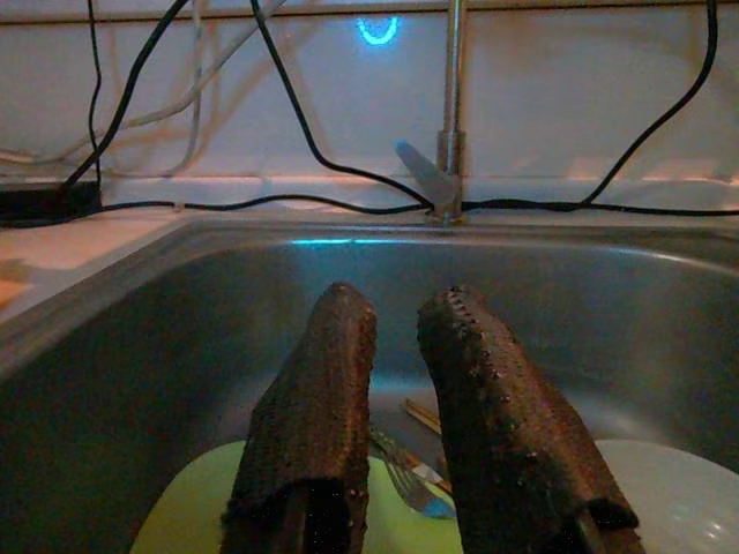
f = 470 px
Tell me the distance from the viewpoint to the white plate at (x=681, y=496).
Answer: ~307 mm
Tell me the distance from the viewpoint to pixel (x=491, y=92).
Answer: ~463 mm
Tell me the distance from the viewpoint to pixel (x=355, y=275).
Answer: ~440 mm
